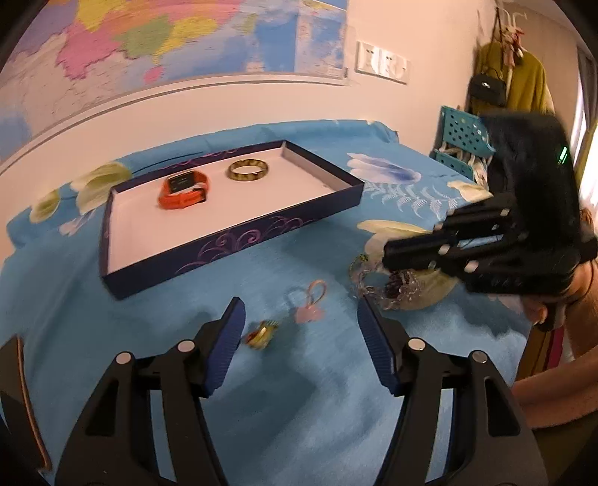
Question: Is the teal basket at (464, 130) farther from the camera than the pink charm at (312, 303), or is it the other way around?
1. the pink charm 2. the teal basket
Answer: 2

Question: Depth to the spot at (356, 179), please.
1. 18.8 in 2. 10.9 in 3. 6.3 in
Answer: 2

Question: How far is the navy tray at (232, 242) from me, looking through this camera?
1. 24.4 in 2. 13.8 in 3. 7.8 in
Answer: 3

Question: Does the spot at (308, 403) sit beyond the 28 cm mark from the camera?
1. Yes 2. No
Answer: 2

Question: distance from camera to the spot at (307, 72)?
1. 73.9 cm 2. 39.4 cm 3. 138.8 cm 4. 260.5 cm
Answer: 2

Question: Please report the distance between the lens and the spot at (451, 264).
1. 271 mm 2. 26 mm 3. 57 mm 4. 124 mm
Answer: 4

